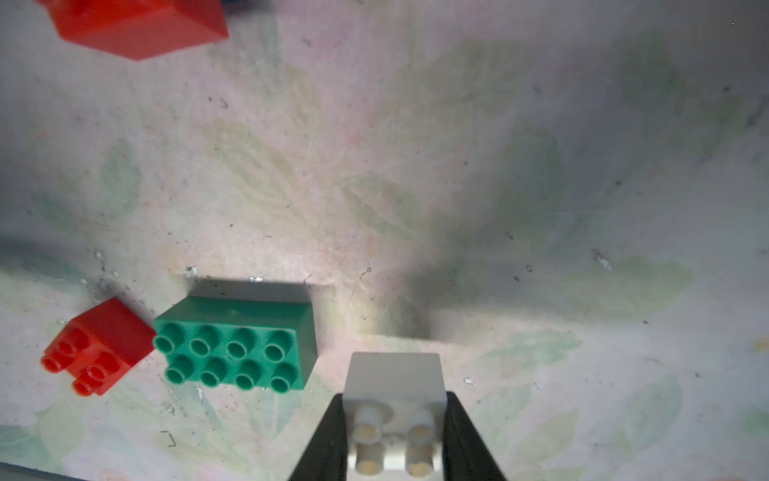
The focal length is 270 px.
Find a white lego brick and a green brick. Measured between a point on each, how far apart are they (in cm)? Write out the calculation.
White lego brick: pixel (393, 398), depth ≈ 7.7 cm
Green brick: pixel (225, 341), depth ≈ 11.7 cm
Offset across the image ≈ 7.2 cm
Depth offset = 11.7 − 7.7 = 4.0 cm
Distance = √(offset across the image² + depth offset²) = √(7.2² + 4.0²) = 8.2 cm
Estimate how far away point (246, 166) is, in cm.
11.0
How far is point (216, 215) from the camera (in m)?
0.118
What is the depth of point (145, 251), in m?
0.128
